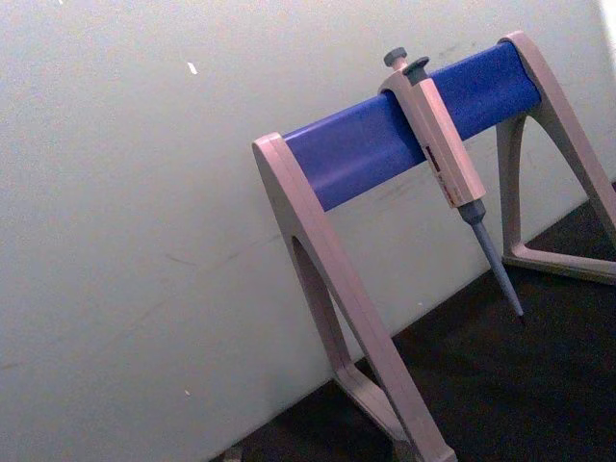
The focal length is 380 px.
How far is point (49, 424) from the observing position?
0.355 metres

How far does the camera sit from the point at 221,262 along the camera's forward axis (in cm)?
38.0

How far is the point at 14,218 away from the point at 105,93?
130mm

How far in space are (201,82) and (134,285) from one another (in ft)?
0.654

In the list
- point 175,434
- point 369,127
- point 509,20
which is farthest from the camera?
point 509,20

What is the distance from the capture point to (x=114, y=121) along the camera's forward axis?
32.7 centimetres

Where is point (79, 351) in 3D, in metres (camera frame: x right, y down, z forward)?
(-0.215, 0.118, 0.352)

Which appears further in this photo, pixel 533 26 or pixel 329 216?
pixel 533 26

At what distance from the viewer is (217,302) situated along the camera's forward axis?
38.6cm

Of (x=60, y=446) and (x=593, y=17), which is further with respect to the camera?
(x=593, y=17)

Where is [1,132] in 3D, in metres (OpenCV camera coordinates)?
(-0.248, -0.075, 0.302)

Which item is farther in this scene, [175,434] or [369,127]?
[175,434]

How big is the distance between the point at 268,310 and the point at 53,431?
0.230 metres

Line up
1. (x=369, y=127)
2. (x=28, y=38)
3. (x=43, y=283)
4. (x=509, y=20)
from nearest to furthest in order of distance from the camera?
(x=369, y=127) < (x=28, y=38) < (x=43, y=283) < (x=509, y=20)

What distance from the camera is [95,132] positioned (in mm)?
324

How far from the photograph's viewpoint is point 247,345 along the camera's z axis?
40.4 centimetres

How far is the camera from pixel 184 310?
37.7 centimetres

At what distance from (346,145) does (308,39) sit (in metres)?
0.203

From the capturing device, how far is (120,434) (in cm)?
37.7

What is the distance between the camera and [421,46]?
0.416m

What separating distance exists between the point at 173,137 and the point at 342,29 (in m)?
0.198

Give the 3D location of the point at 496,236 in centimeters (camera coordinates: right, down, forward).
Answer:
(23.9, 1.4, 48.4)

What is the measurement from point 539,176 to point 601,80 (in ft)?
0.544
